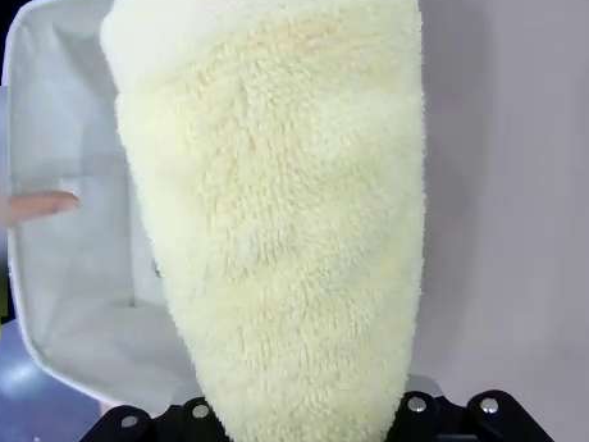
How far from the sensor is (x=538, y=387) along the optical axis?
1.048ft

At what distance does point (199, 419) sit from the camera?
105 mm

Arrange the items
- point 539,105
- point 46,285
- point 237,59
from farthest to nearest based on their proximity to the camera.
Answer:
point 46,285, point 539,105, point 237,59

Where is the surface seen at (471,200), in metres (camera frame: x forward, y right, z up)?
(0.317, 0.127, 0.015)

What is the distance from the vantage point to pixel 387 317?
0.321ft

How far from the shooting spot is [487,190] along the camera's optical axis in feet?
1.021

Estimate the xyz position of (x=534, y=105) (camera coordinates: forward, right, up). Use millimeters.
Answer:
(288, 167, 81)

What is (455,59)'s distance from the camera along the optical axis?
0.991 ft

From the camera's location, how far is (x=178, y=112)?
83mm

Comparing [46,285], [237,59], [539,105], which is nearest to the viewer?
[237,59]

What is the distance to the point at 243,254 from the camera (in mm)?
89

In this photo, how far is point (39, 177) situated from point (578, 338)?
439mm

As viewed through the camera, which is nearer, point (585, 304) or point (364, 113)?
point (364, 113)

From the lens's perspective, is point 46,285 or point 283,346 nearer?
point 283,346

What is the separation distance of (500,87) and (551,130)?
0.154 ft

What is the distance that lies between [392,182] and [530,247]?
0.264 meters

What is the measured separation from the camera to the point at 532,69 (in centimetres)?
28.3

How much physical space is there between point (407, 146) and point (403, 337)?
0.143 feet

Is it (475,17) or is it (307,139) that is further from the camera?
(475,17)

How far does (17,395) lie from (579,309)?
259.3cm

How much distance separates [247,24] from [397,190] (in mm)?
43

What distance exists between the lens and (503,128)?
0.299 meters

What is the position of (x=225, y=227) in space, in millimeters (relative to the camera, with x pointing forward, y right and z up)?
(88, -13, -1)
